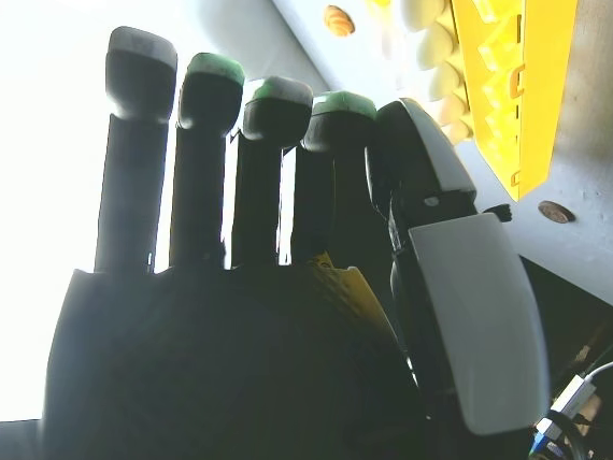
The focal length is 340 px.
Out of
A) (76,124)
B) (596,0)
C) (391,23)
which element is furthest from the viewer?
(76,124)

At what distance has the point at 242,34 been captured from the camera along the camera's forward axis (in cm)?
50.7

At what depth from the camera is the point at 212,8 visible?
0.465 meters

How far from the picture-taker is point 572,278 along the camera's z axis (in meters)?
0.655

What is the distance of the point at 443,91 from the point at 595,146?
0.536 feet

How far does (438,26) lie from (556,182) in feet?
0.914

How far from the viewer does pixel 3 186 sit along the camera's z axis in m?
0.410

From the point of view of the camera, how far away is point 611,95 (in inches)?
10.30

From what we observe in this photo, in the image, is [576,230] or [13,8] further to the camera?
[576,230]

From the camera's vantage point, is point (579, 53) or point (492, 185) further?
point (492, 185)

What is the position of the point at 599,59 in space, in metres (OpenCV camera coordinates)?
(0.219, -0.128, 0.242)

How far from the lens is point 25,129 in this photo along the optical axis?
1.311ft

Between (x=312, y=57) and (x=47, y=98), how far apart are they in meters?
0.378

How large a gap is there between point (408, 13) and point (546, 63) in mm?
111

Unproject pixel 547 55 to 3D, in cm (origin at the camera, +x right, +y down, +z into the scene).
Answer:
(16.3, -11.9, 22.2)

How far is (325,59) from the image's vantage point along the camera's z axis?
538mm

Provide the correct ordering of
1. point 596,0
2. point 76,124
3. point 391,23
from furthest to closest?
point 76,124, point 391,23, point 596,0

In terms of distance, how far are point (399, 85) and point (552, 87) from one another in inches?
6.09

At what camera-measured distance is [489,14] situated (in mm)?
218

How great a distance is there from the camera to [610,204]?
386 millimetres

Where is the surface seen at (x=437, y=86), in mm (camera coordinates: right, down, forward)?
(128, -140, 330)

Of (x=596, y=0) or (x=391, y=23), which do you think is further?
(x=391, y=23)

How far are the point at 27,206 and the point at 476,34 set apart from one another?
21.17 inches
